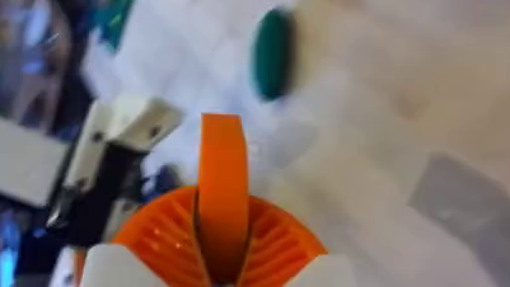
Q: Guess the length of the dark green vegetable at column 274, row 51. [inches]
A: It comes to about 3.5 in.
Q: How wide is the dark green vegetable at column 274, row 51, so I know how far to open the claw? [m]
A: 0.044 m or so.
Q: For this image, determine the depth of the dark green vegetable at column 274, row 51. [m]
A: Close to 0.434 m.
